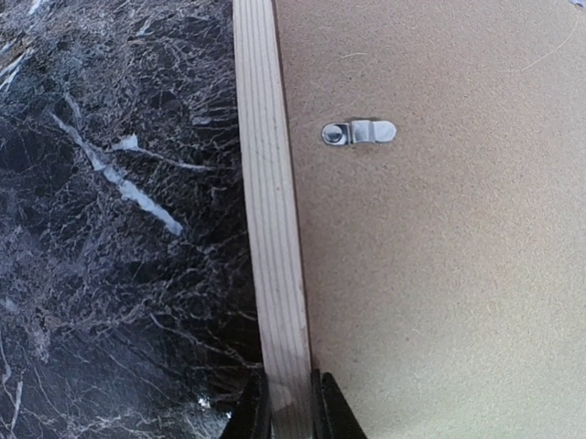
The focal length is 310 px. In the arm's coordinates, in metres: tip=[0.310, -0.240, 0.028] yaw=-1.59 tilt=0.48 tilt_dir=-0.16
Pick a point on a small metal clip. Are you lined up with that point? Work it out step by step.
Small metal clip: pixel (357, 132)
Spot straight below the gripper: (290, 374)
Error right in the image ≈ 0.024 m
Error up in the image ≈ 0.084 m
Image right, in the arm's axes = (cos(yaw), sin(yaw)) = (cos(-1.59), sin(-1.59)) = (-0.019, -1.000)
Image up, in the arm's axes = (-sin(yaw), cos(yaw)) = (1.000, -0.019)
Move = error right × image right + error up × image up = 0.024 × (-0.019, -1.000) + 0.084 × (1.000, -0.019) = (0.084, -0.026) m
Goal = tip + move = (0.310, -0.240) + (0.084, -0.026) = (0.394, -0.266) m
Length of the move = √(0.084² + (-0.026)²) = 0.088 m
Lined up (within 0.02 m)? 0.088 ≥ 0.02, so no
